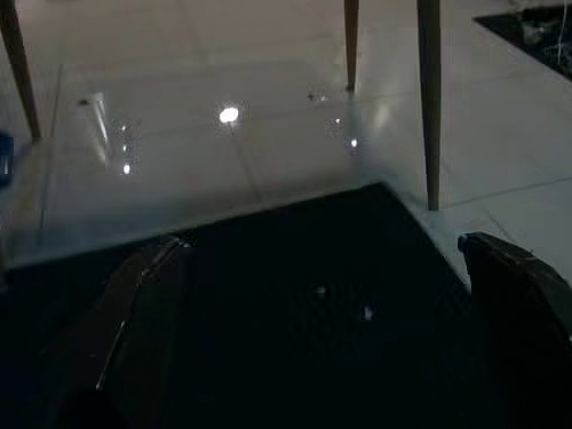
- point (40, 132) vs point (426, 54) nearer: point (426, 54)
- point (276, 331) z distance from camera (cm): 95
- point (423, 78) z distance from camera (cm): 100
